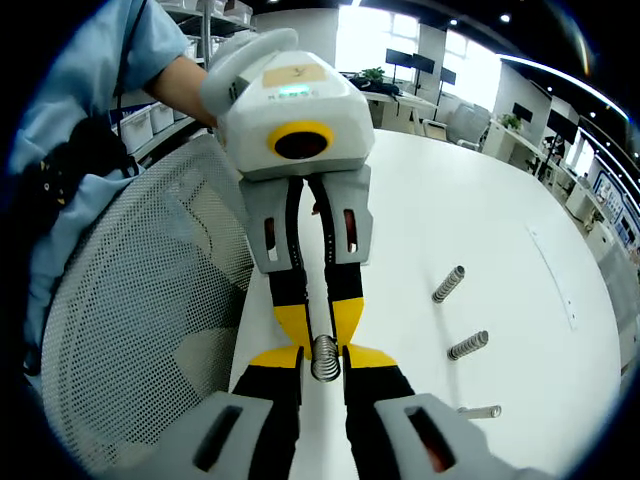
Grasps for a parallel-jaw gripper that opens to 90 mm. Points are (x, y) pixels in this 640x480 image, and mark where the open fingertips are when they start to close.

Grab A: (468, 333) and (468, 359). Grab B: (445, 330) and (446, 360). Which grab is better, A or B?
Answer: A

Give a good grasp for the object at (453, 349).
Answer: [[465, 332], [469, 360]]

